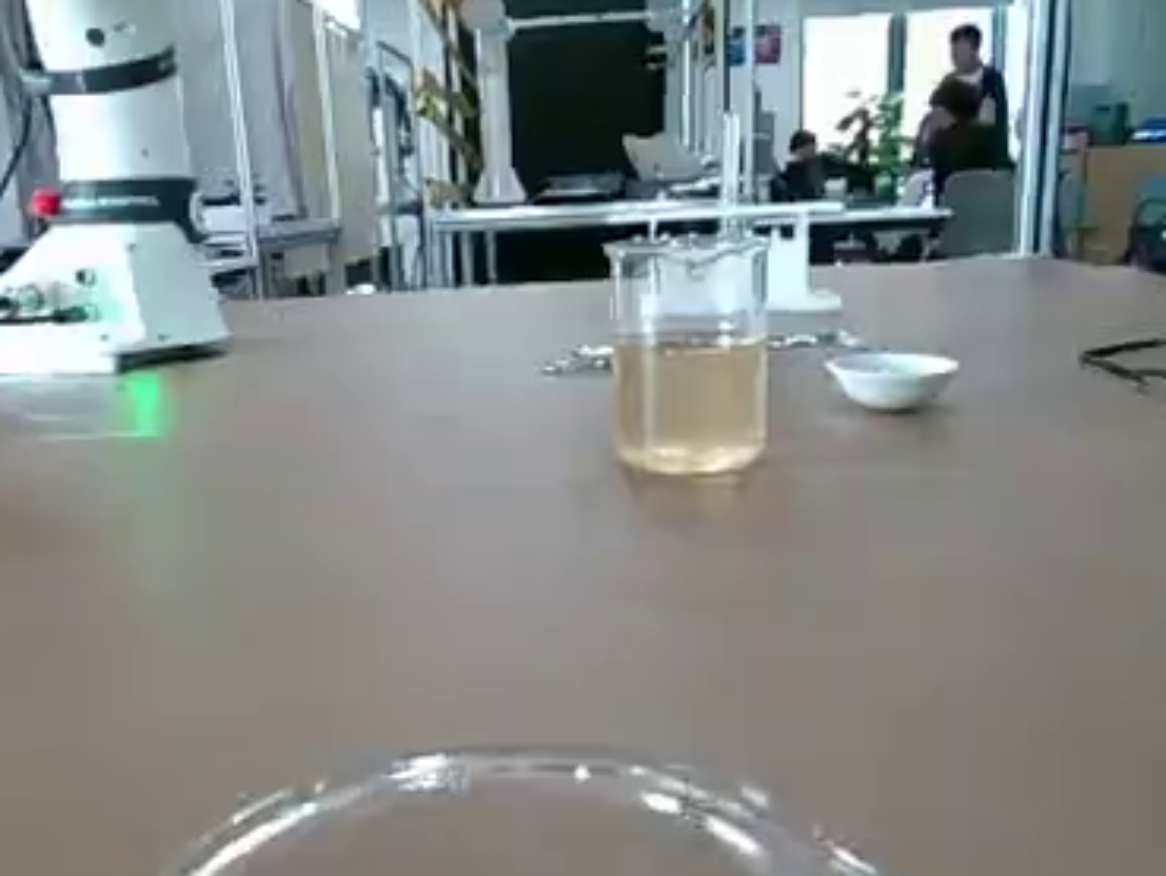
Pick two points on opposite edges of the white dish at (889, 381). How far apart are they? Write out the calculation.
True size ≈ 5.7 cm
Opposite edges: (838, 381), (949, 381)
Apparent size = 949 - 838 = 111 px
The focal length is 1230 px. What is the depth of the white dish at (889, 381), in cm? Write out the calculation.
Depth = focal length × true size / apparent size = 1230 × 5.7 / 111 = 63.2 cm
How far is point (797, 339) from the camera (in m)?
0.909
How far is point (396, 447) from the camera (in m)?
0.655
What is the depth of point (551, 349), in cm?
101.1
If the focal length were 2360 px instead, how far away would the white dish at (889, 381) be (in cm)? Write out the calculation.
Depth = focal length × true size / apparent size = 2360 × 5.7 / 111 = 121.2 cm
